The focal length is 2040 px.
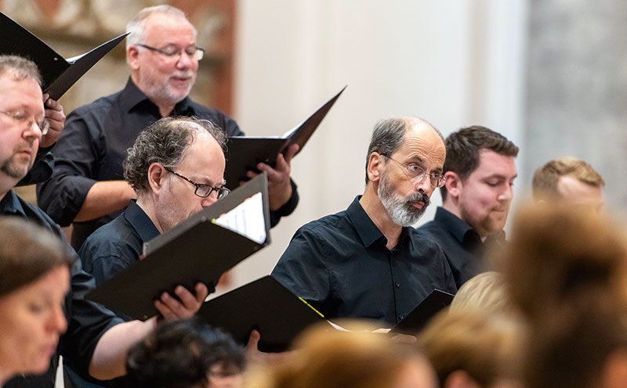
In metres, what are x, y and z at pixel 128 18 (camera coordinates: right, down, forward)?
(-1.08, -1.03, 11.93)

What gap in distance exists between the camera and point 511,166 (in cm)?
927

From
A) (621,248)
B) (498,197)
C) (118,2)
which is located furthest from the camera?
(118,2)

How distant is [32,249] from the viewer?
3.71 m

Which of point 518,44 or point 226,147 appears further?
point 518,44

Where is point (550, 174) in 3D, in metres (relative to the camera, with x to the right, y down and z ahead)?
(1.13, -0.09, 9.72)

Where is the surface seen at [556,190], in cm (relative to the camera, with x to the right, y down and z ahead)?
(114, -2, 961)

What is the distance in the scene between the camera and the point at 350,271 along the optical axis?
23.3ft

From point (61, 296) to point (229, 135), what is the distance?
466 centimetres

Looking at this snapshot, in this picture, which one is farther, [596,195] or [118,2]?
[118,2]

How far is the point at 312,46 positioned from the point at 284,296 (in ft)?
24.5

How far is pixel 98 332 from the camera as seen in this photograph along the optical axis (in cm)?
524

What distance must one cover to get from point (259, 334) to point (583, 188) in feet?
13.9

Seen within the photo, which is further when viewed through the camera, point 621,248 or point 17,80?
point 17,80

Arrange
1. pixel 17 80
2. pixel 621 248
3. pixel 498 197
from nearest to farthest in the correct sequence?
1. pixel 621 248
2. pixel 17 80
3. pixel 498 197

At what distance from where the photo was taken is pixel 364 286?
707cm

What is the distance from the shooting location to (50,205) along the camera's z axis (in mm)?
7488

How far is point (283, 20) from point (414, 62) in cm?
87

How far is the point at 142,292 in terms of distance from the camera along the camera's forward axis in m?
4.84

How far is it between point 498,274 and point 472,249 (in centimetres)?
386

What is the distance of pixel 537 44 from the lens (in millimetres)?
13820

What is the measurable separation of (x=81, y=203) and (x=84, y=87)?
167 inches

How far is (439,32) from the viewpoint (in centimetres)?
1305
